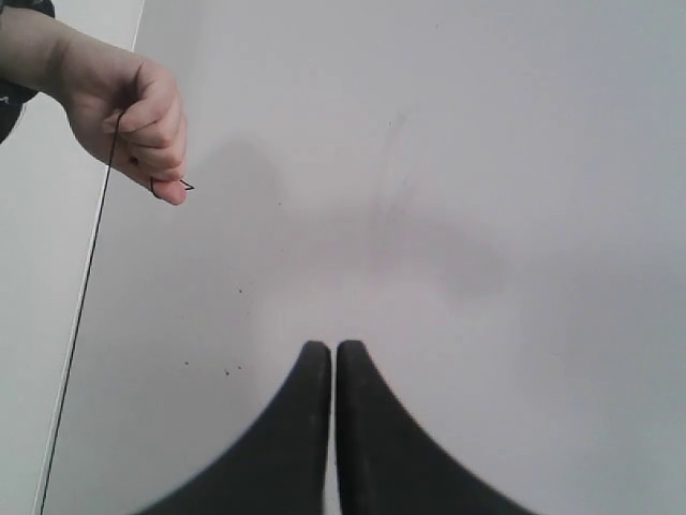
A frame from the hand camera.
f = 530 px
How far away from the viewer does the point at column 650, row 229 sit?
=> 689 millimetres.
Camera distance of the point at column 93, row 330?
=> 1122 millimetres.
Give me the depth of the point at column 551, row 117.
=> 788 millimetres.
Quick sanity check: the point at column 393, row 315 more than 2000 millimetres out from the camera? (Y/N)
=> N.
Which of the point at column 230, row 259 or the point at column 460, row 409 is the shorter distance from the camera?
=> The point at column 460, row 409.
